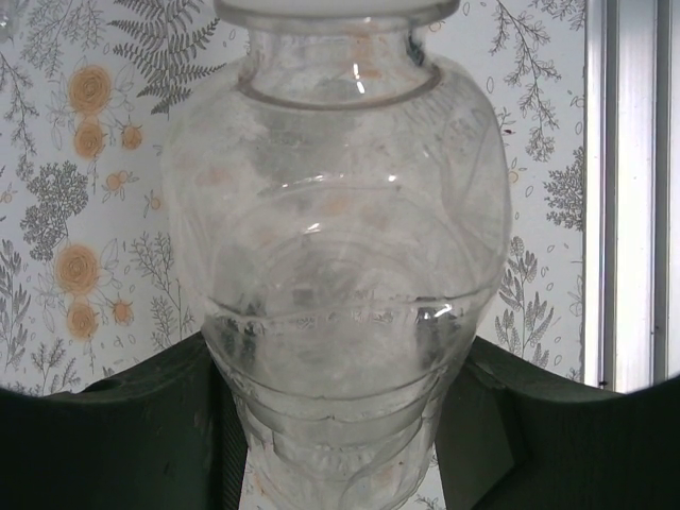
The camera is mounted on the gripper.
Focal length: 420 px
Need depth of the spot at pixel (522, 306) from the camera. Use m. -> 0.274 m
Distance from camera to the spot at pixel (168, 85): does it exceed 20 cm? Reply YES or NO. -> YES
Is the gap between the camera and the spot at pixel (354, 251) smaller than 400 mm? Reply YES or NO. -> YES
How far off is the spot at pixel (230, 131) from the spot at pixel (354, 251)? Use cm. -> 12.8 cm
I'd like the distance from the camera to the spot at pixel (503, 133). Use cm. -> 27.7 cm
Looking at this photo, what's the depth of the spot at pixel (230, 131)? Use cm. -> 30.7 cm
